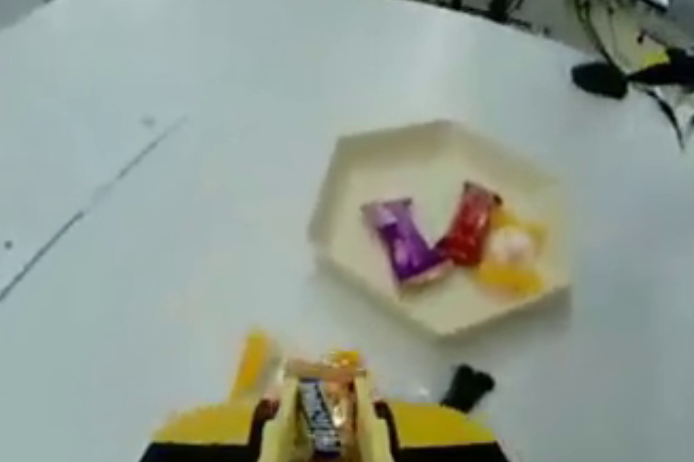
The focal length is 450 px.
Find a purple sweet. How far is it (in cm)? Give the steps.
Location: (418, 262)
Edge pixels: (387, 201), (426, 282)
Apparent size = sqrt((426 - 387)^2 + (282 - 201)^2) = 90 px
Real size: about 6.8 cm
Depth = focal length * real size / apparent size = 450 * 6.8 / 90 = 34.0 cm
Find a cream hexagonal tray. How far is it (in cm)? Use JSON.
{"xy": [422, 160], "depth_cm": 40.8}
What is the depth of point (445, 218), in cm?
36.1
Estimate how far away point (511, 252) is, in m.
0.314
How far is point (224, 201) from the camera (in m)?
0.378
